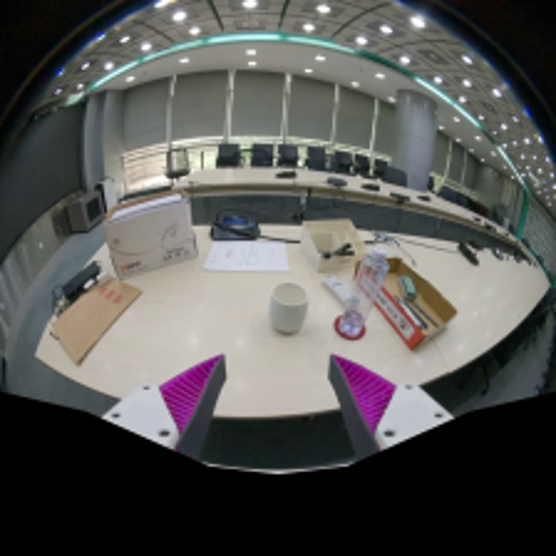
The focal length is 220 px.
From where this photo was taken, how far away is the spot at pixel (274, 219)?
It's 83.0 in away.
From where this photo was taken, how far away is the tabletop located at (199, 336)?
It's 19.4 in away.
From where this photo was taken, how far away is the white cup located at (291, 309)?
It's 18.4 in away.
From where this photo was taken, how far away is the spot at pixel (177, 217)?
It's 25.0 in away.
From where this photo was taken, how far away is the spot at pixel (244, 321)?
It's 21.5 in away.
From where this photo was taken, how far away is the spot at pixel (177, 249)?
It's 27.5 in away.
